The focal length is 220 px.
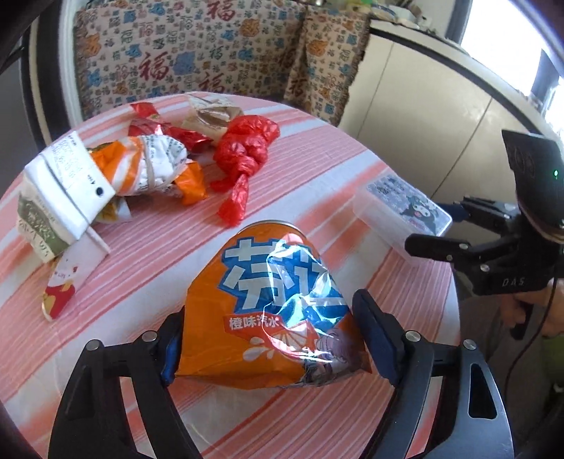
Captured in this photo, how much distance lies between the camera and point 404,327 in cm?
13.9

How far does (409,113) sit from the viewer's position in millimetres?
603

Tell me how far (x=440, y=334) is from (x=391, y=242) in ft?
0.33

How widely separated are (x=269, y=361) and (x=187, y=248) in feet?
0.37

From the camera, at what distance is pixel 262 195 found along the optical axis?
0.652 feet

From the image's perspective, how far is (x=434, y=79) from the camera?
1.493ft

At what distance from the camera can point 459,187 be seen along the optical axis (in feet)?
1.83

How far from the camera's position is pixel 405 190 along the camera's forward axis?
17.9 centimetres

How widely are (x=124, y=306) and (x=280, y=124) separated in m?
0.31

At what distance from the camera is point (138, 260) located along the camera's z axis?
0.439ft

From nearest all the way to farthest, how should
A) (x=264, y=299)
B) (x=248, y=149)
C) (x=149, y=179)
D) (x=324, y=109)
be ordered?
(x=264, y=299)
(x=149, y=179)
(x=248, y=149)
(x=324, y=109)

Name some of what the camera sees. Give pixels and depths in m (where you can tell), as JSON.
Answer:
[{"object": "striped tablecloth", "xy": [317, 170], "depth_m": 0.245}, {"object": "crushed orange soda can", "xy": [268, 318], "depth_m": 0.073}, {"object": "orange-and-white wrapper", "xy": [155, 166], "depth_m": 0.132}, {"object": "white carton", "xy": [67, 184]}, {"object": "knotted red plastic bag", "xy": [243, 148], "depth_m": 0.180}]

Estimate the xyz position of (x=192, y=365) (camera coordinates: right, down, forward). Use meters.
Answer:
(-0.033, 0.049, 0.066)

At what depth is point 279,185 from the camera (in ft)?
0.70

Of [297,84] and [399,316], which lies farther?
[297,84]

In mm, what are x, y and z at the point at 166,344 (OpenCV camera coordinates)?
(-44, 43, 68)

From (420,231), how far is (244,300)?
14.4cm

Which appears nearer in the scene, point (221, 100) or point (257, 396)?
point (257, 396)
